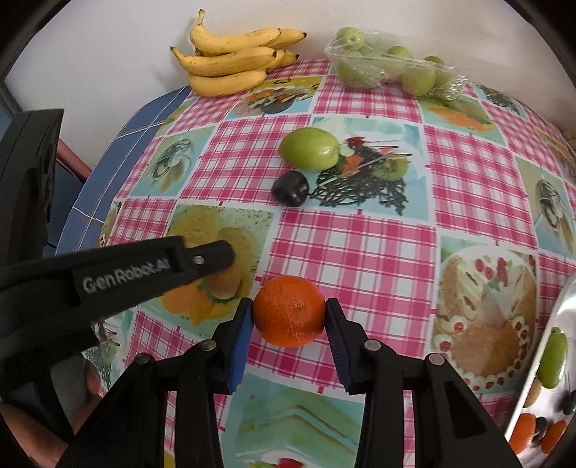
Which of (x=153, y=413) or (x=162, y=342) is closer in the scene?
(x=153, y=413)

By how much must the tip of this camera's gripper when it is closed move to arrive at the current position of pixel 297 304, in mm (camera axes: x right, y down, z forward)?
(4, -9, -24)

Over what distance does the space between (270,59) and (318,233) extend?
0.272m

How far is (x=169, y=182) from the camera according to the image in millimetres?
237

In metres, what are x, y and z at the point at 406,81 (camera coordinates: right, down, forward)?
(0.143, -0.198, 0.178)

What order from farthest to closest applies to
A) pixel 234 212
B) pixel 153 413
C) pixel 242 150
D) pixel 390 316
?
1. pixel 242 150
2. pixel 234 212
3. pixel 390 316
4. pixel 153 413

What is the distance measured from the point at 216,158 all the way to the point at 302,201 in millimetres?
130

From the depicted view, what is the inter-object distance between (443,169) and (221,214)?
207mm

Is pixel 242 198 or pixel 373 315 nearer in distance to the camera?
pixel 373 315

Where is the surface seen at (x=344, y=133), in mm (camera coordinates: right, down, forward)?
(57, -113, 193)

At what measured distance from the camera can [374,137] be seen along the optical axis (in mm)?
182

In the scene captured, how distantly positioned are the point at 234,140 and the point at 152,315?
0.685 feet

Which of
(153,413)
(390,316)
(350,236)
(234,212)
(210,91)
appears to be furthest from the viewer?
(210,91)

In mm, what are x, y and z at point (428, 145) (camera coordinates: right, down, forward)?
(136, -98, 165)

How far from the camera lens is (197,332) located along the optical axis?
15.6cm

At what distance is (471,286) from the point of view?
0.115 meters

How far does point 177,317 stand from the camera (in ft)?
0.544

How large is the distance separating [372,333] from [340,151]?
15.6 centimetres

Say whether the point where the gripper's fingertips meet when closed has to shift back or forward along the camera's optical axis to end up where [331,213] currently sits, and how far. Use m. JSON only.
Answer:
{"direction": "forward", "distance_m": 0.036}

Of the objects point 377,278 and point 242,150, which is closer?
point 377,278

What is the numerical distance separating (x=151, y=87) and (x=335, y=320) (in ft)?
2.249

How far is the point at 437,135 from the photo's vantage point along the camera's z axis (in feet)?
0.542

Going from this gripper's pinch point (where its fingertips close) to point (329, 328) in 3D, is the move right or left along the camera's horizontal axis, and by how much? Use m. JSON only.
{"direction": "right", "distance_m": 0.020}

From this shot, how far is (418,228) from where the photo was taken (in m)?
0.142

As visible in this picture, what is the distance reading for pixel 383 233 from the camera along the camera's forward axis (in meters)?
0.148

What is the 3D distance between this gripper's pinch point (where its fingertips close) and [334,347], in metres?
0.044

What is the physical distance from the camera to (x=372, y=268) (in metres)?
0.142
